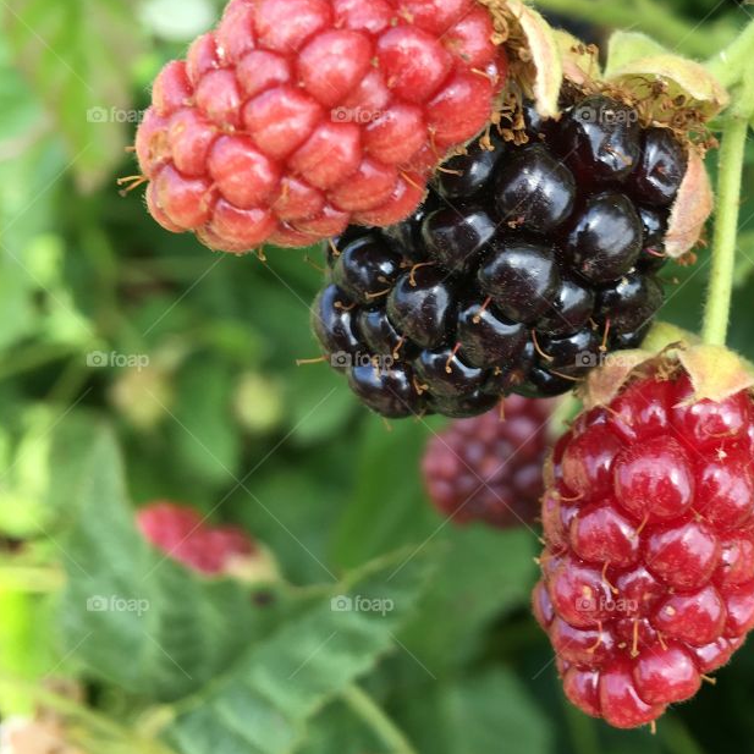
At its longest, the ripe black blackberry at x=508, y=267 measures roughly 0.026 m.
Width-wise, the ripe black blackberry at x=508, y=267 comes in at 0.016 m.
The camera sees the ripe black blackberry at x=508, y=267 at a depth of 0.120 m.
Along the camera's viewing axis, the unripe red berry at x=320, y=98 is 0.112 m out.
